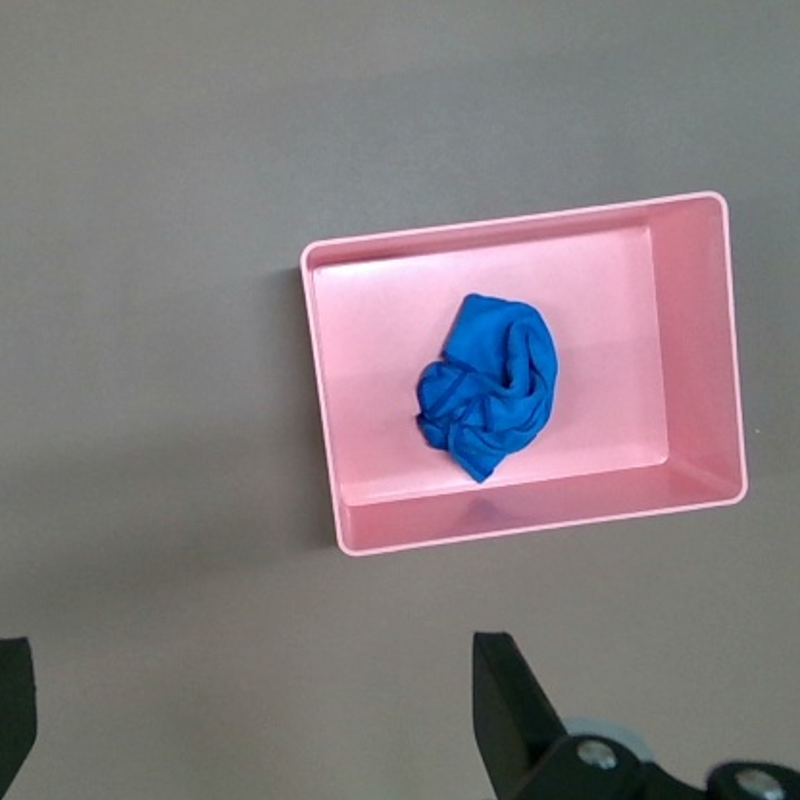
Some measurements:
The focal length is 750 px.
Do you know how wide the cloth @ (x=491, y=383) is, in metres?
Something like 0.102m.
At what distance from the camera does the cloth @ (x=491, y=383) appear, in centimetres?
62.0cm from the camera.
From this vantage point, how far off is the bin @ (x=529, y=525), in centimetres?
The bin @ (x=529, y=525) sits about 58.5cm away.
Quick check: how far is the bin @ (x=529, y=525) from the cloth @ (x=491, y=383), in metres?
~0.119m
